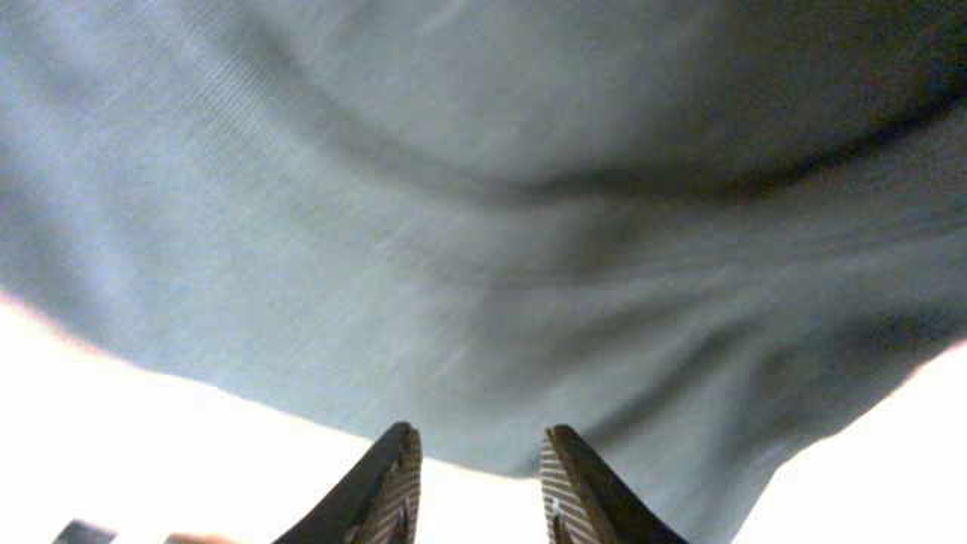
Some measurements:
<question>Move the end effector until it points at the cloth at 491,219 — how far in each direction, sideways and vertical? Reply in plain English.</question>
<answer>The gripper is lined up with the cloth at 491,219 once it moves 0.3 cm to the right and 2.7 cm up.</answer>
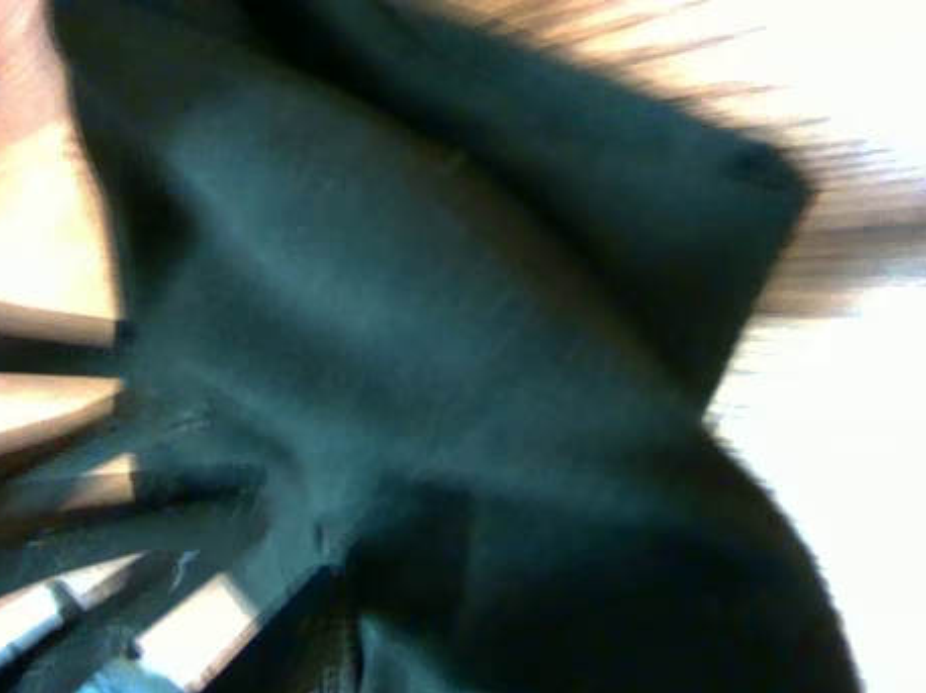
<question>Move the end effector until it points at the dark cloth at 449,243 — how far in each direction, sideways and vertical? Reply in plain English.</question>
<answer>The gripper is lined up with the dark cloth at 449,243 once it moves 0.3 cm to the right and 3.1 cm up.</answer>
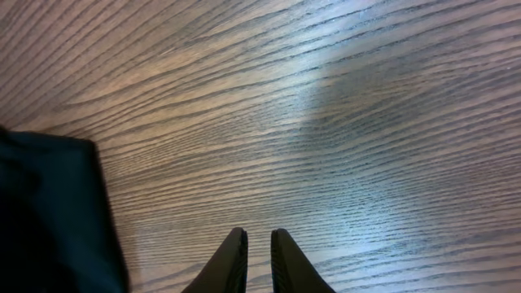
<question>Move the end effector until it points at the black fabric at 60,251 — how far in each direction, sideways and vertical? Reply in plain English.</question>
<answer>The gripper is lined up with the black fabric at 60,251 once it moves 18.0 cm to the left and 11.6 cm down.</answer>
